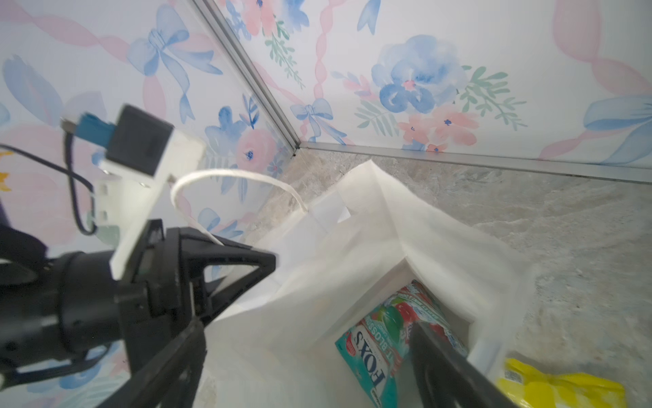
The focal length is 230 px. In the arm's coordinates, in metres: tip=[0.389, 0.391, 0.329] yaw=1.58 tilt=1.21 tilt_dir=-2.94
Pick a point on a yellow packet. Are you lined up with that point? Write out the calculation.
Yellow packet: pixel (535, 390)
Where the gripper would land, going straight down: (410, 385)
Offset right in the picture: about 0.126 m
Offset up in the picture: about -0.008 m
Picture right, in the arm's axes = (cos(yaw), sin(yaw)) = (cos(1.58), sin(1.58)) = (-0.009, 1.000)
Picture up, in the arm's axes = (-sin(yaw), cos(yaw)) = (-1.000, -0.009)
Move = offset right * picture right + offset up * picture up = 0.126 * (-0.009, 1.000) + (-0.008) * (-1.000, -0.009) = (0.007, 0.126) m
Goal = tip + move = (0.389, 0.391) + (0.007, 0.126) = (0.396, 0.517) m
Distance to move = sqrt(0.007^2 + 0.126^2) = 0.126 m
Lined up (within 0.02 m)? 0.126 >= 0.02, so no
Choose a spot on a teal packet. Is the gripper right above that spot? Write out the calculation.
Teal packet: pixel (374, 344)
Where the gripper would land, going straight down: (410, 385)
Offset right in the picture: about -0.025 m
Offset up in the picture: about 0.036 m
Picture right, in the arm's axes = (cos(yaw), sin(yaw)) = (cos(1.58), sin(1.58)) = (-0.009, 1.000)
Picture up, in the arm's axes = (-sin(yaw), cos(yaw)) = (-1.000, -0.009)
Move = offset right * picture right + offset up * picture up = -0.025 * (-0.009, 1.000) + 0.036 * (-1.000, -0.009) = (-0.036, -0.025) m
Goal = tip + move = (0.389, 0.391) + (-0.036, -0.025) = (0.353, 0.366) m
Distance to move = sqrt((-0.036)^2 + (-0.025)^2) = 0.044 m
Lined up (within 0.02 m)? 0.044 >= 0.02, so no
